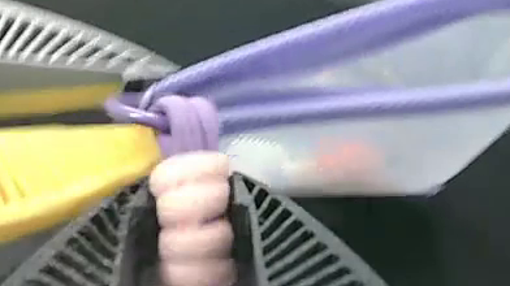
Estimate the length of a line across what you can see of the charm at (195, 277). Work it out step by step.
True size ≈ 1.5 cm
Edge pixels: (160, 277), (233, 278)
Apparent size = √((233 - 160)² + (278 - 277)²) = 73 px
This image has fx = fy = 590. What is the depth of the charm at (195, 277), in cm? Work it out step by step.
Depth = focal length × true size / apparent size = 590 × 1.5 / 73 = 12.1 cm
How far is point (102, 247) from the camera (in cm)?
10.2
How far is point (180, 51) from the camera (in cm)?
40.1
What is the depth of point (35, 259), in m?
0.099
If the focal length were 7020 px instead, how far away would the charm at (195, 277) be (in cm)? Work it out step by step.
Depth = focal length × true size / apparent size = 7020 × 1.5 / 73 = 144.2 cm
